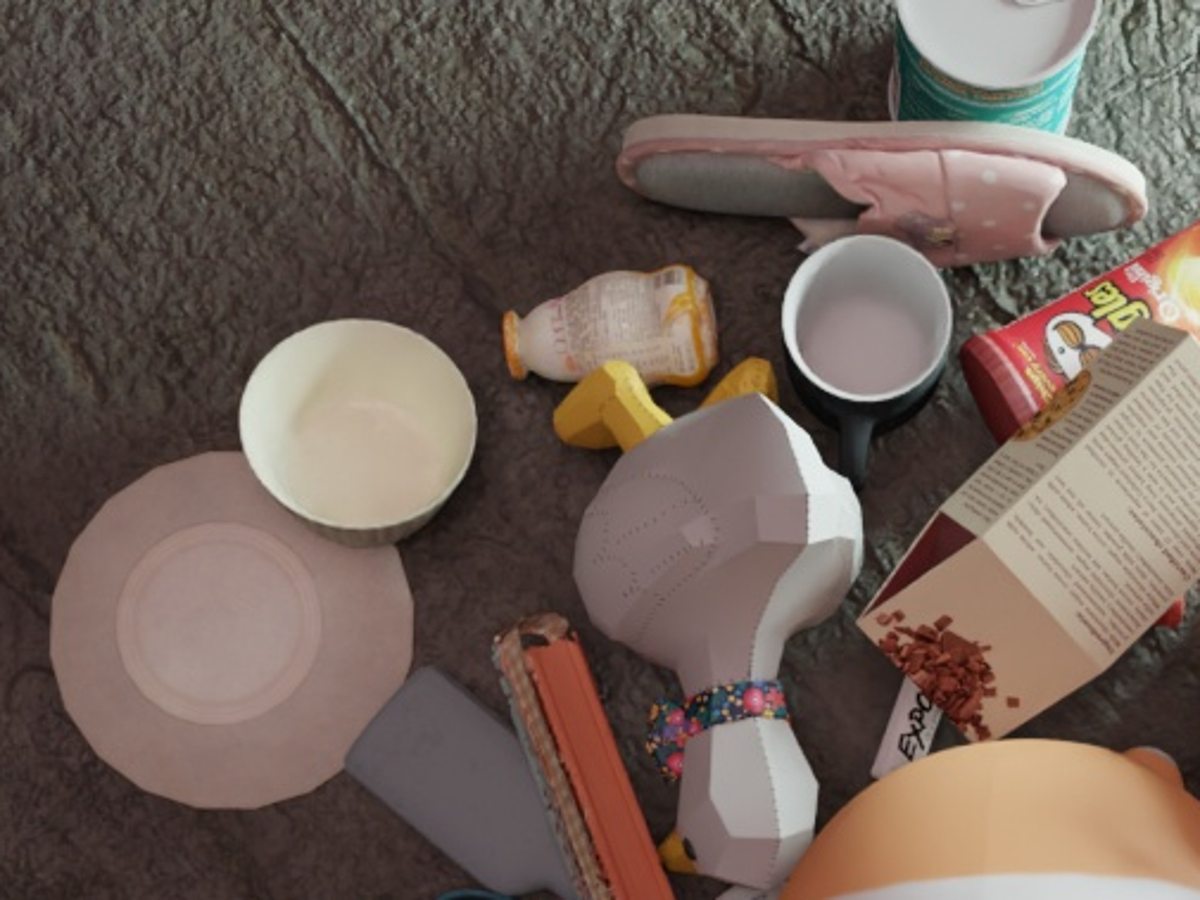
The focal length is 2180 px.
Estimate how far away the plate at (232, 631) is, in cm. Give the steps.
Edges: (49, 631), (415, 631)
Actual size parallel to the image plane ≈ 19.0 cm
Apparent size = 415 - 49 = 366 px
Depth = focal length × actual size / apparent size = 2180 × 19.0 / 366 = 113.2 cm
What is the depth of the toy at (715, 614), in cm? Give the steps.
Edges: (628, 445), (800, 856)
Actual size parallel to the image plane ≈ 21.8 cm
Apparent size = √((800 - 628)² + (856 - 445)²) = 446 px
Depth = focal length × actual size / apparent size = 2180 × 21.8 / 446 = 106.6 cm
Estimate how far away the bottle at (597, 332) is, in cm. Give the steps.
Edges: (502, 326), (717, 326)
Actual size parallel to the image plane ≈ 11.2 cm
Apparent size = 717 - 502 = 215 px
Depth = focal length × actual size / apparent size = 2180 × 11.2 / 215 = 113.6 cm
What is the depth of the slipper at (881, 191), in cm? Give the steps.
Edges: (618, 174), (1147, 194)
Actual size parallel to the image plane ≈ 27.2 cm
Apparent size = √((1147 - 618)² + (194 - 174)²) = 529 px
Depth = focal length × actual size / apparent size = 2180 × 27.2 / 529 = 112.1 cm
